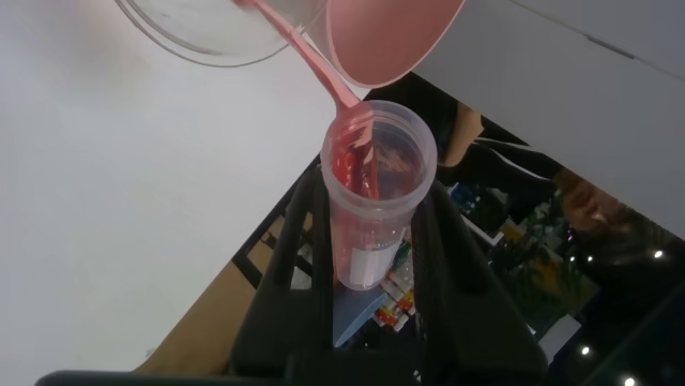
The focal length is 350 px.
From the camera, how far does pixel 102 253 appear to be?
0.260 metres

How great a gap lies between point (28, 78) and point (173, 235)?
17.0 cm

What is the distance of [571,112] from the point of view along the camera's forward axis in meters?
0.460

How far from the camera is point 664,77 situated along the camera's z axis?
1.029ft

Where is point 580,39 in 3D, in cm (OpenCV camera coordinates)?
(24.0, -15.7, 34.3)

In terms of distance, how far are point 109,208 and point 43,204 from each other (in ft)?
0.130

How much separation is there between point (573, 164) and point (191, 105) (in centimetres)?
59.5

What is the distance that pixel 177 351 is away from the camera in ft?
5.703

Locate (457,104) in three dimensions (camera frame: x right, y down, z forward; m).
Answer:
(0.290, -0.228, 0.856)

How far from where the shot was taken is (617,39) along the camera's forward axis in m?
0.314

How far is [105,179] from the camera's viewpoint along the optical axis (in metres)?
0.223

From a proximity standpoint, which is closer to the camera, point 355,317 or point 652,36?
point 652,36

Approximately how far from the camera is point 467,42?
50.8 centimetres

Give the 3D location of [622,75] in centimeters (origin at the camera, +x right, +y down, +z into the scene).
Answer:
(28.4, -12.2, 34.5)

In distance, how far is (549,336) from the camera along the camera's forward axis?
2988 millimetres

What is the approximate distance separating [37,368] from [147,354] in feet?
0.412

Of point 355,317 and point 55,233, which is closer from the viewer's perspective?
point 55,233

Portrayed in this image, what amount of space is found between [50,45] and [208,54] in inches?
4.46

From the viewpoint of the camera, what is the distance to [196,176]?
11.04 inches

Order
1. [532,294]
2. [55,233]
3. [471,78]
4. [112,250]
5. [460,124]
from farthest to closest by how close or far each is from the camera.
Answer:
[532,294] → [460,124] → [471,78] → [112,250] → [55,233]

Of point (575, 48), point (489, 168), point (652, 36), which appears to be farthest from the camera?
point (489, 168)

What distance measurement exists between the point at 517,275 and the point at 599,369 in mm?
1014

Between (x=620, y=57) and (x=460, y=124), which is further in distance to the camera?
(x=460, y=124)
